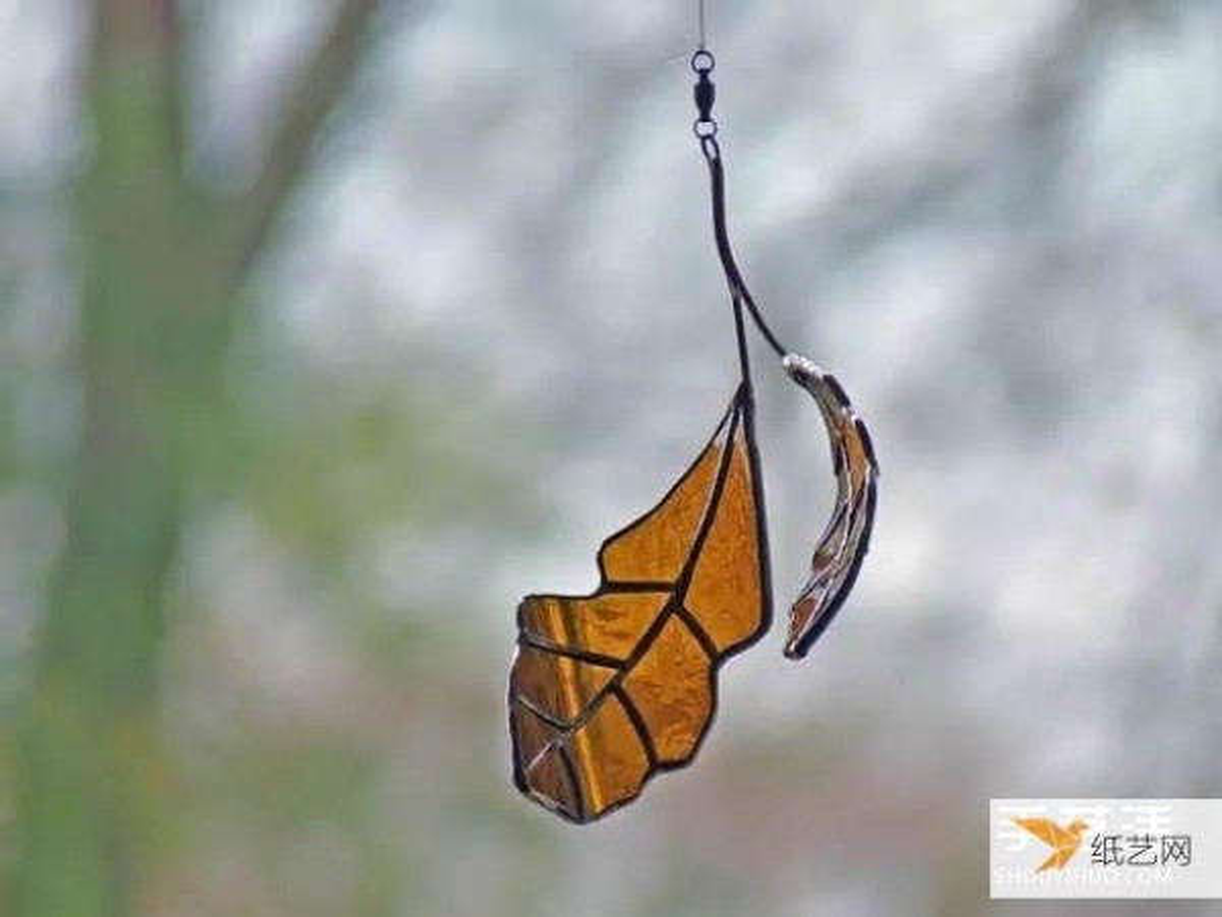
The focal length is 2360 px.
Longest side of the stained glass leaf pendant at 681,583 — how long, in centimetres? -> About 18.0 centimetres
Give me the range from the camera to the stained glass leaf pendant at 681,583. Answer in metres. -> About 0.552 metres
